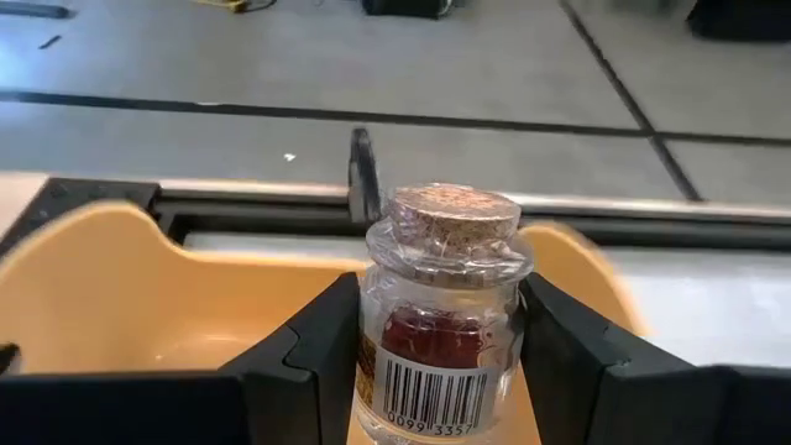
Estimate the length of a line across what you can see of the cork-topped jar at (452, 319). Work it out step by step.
Actual size ≈ 3.6 cm
Edge pixels: (359, 307), (523, 328)
Size in the image = √((523 − 359)² + (328 − 307)²) = 165 px
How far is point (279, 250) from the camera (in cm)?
23.2
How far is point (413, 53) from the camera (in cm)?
215.4
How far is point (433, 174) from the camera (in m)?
1.549
